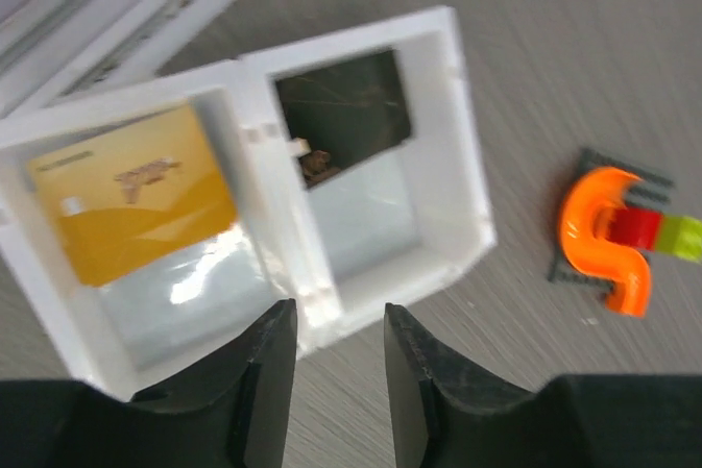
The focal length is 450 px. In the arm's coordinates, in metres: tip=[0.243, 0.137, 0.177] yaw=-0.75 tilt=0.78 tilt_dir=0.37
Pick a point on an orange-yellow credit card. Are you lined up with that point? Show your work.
Orange-yellow credit card: pixel (128, 193)
Spot straight below the gripper: (241, 237)
Offset right in the picture ≈ -0.064 m
Offset up in the picture ≈ 0.032 m
Picture right, in the arm's axes = (cos(yaw), sin(yaw)) = (cos(-0.75), sin(-0.75)) = (0.732, -0.682)
Picture up, in the arm's axes = (-sin(yaw), cos(yaw)) = (0.682, 0.732)
Move = offset right · picture right + offset up · picture up = -0.064 · (0.732, -0.682) + 0.032 · (0.682, 0.732) = (-0.025, 0.067) m
Goal = tip + move = (0.243, 0.137) + (-0.025, 0.067) = (0.218, 0.204) m
Length of the move = √((-0.025)² + 0.067²) = 0.072 m
Lined up (within 0.02 m)? 0.072 ≥ 0.02, so no
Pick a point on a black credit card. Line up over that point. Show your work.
Black credit card: pixel (347, 99)
Spot straight below the gripper: (241, 237)
Offset right in the picture ≈ 0.060 m
Offset up in the picture ≈ 0.086 m
Picture right, in the arm's axes = (cos(yaw), sin(yaw)) = (cos(-0.75), sin(-0.75)) = (0.732, -0.682)
Picture up, in the arm's axes = (-sin(yaw), cos(yaw)) = (0.682, 0.732)
Move = offset right · picture right + offset up · picture up = 0.060 · (0.732, -0.682) + 0.086 · (0.682, 0.732) = (0.103, 0.022) m
Goal = tip + move = (0.243, 0.137) + (0.103, 0.022) = (0.346, 0.159) m
Length of the move = √(0.103² + 0.022²) = 0.105 m
Lined up already (within 0.02 m)? 0.105 ≥ 0.02, so no
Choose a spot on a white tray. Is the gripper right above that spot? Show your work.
White tray: pixel (473, 188)
Spot straight below the gripper: (241, 237)
Offset right in the picture ≈ 0.126 m
Offset up in the picture ≈ 0.034 m
Picture right, in the arm's axes = (cos(yaw), sin(yaw)) = (cos(-0.75), sin(-0.75)) = (0.732, -0.682)
Picture up, in the arm's axes = (-sin(yaw), cos(yaw)) = (0.682, 0.732)
Move = offset right · picture right + offset up · picture up = 0.126 · (0.732, -0.682) + 0.034 · (0.682, 0.732) = (0.115, -0.061) m
Goal = tip + move = (0.243, 0.137) + (0.115, -0.061) = (0.358, 0.076) m
Length of the move = √(0.115² + (-0.061)²) = 0.130 m
Lined up (within 0.02 m)? 0.130 ≥ 0.02, so no
